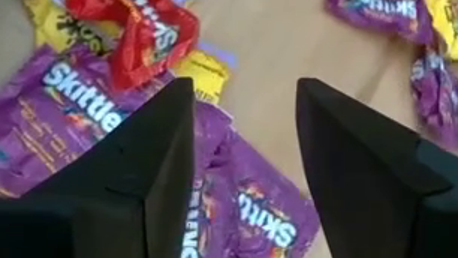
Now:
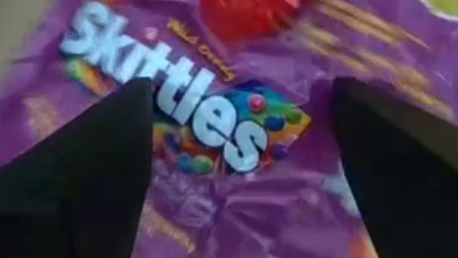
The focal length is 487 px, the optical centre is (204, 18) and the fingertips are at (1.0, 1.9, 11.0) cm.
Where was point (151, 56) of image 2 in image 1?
[87, 91]
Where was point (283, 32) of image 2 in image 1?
[142, 91]
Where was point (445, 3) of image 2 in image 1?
[201, 94]
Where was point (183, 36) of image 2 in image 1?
[101, 85]
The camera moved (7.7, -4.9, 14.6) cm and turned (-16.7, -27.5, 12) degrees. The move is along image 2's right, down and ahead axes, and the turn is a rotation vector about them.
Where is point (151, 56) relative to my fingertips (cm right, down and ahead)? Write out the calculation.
Same point in image 1: (87, 91)
Lens distortion: small
With the camera's turn undone = (87, 91) rotated by (16.7, 27.5, -12) degrees = (328, -56)
Parallax in x = 328 - 151 = 177 px
Pixels from centre = 328 - 204 = 124 px
Depth = (focal length · move right - pixels from centre · move ahead) / parallax = (487 · 7.7 - 124 · 14.6) / 177 = (3749.9 - 1810.4) / 177 = 1939.5 / 177 = 11.0 cm
Right of the camera = (x - centre x) · depth / focal length = (151 - 204) · 11.0 / 487 = -1.2 cm
Down from the camera = (y - centre y) · depth / focal length = (56 - 18) · 11.0 / 487 = 0.9 cm
From the fingertips = (right, down, depth) - fingertips = (-1.2, 0.9, 11.0) - (1.0, 1.9, 11.0) = (-2.2, -1.0, 0.0) cm
Would closing now pinch that exact spot? maybe
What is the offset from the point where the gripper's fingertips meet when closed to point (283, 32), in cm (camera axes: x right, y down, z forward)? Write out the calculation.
Same point in image 1: (142, 91)
Lens distortion: small
With the camera's turn undone = (142, 91) rotated by (16.7, 27.5, -12) degrees = (386, -68)
Parallax in x = 386 - 283 = 103 px
Pixels from centre = 386 - 204 = 182 px
Depth = (focal length · move right - pixels from centre · move ahead) / parallax = (487 · 7.7 - 182 · 14.6) / 103 = (3749.9 - 2657.2) / 103 = 1092.7 / 103 = 10.6 cm
Right of the camera = (x - centre x) · depth / focal length = (283 - 204) · 10.6 / 487 = 1.7 cm
Down from the camera = (y - centre y) · depth / focal length = (32 - 18) · 10.6 / 487 = 0.3 cm
From the fingertips = (right, down, depth) - fingertips = (1.7, 0.3, 10.6) - (1.0, 1.9, 11.0) = (0.7, -1.6, -0.4) cm
Would closing now pinch that exact spot? maybe
